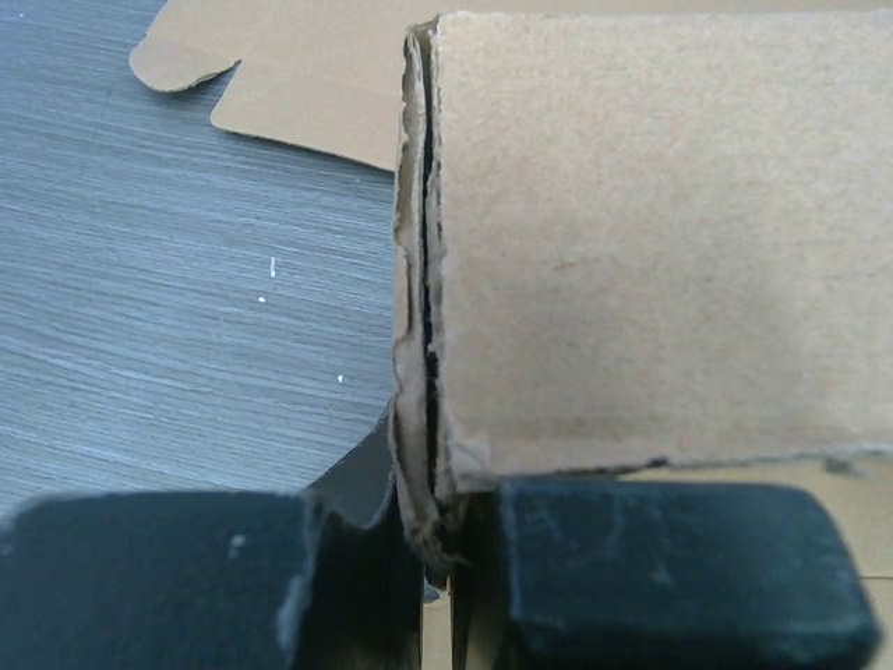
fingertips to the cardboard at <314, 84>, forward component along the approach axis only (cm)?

22 cm

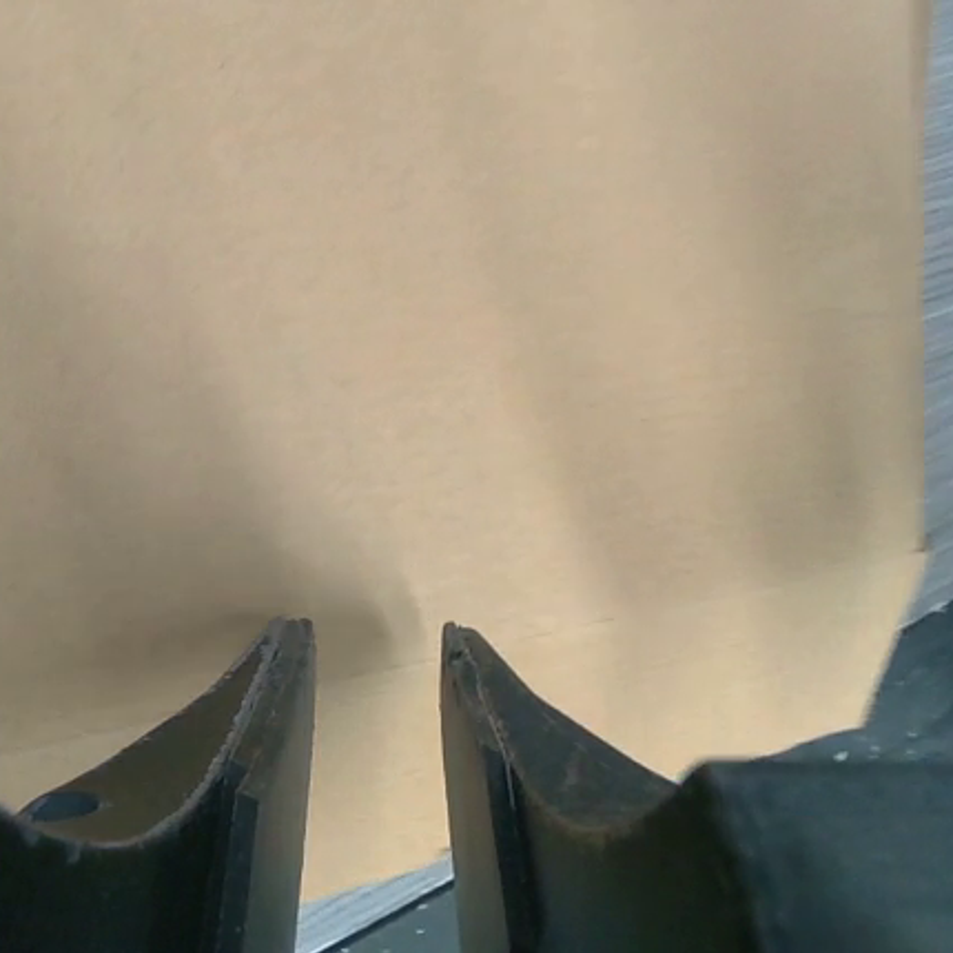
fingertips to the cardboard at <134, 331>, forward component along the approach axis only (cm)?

4 cm

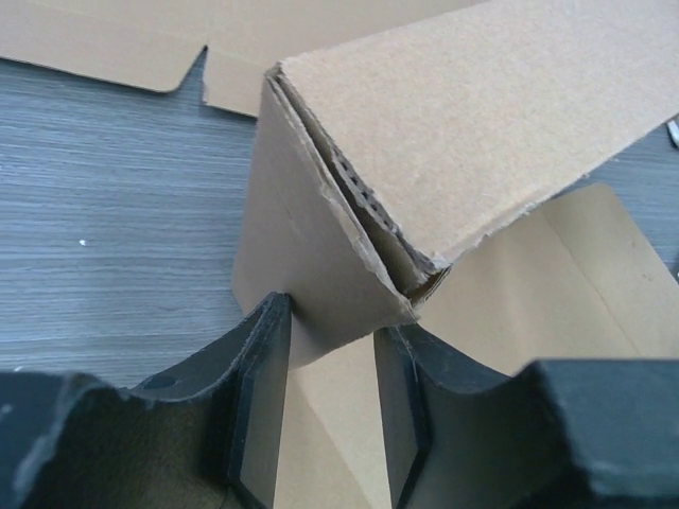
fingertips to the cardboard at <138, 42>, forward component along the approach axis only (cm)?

21 cm

